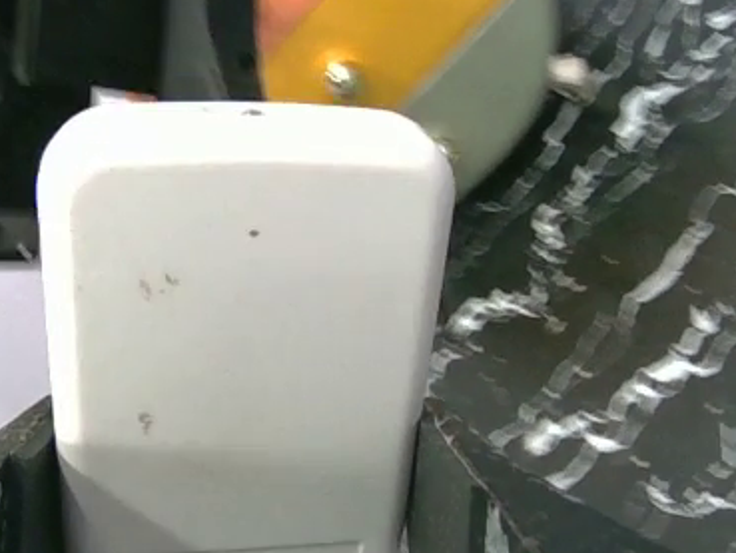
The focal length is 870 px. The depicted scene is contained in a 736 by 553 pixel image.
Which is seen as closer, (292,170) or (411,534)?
(292,170)

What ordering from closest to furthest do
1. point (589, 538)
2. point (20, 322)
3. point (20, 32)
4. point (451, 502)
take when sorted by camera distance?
point (589, 538) < point (451, 502) < point (20, 32) < point (20, 322)

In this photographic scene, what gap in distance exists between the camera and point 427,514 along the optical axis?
4.63 inches

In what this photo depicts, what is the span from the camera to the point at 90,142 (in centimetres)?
10.0

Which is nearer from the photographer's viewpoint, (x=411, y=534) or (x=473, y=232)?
(x=411, y=534)

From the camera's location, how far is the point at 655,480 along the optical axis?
382mm

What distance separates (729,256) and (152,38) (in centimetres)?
28.7

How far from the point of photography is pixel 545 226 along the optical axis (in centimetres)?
51.3

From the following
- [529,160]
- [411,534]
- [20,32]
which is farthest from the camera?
[529,160]

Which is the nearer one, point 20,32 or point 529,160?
point 20,32

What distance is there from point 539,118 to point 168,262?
19.22 inches

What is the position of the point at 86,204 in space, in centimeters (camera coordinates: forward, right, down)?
(10.0, -3.3, -0.8)

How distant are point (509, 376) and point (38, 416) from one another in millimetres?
374

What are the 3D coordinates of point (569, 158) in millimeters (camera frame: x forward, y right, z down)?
(525, 117, -69)

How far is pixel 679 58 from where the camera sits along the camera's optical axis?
1.625ft

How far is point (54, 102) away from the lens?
23.0 centimetres

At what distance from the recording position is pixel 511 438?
45.5cm

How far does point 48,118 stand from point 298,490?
0.152 meters

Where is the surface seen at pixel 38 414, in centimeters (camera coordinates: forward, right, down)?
(12.7, -5.0, 2.1)

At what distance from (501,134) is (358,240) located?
1.438 feet

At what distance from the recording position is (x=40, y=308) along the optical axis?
2.325 feet

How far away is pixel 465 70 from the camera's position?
0.501m

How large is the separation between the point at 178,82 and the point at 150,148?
0.144 metres
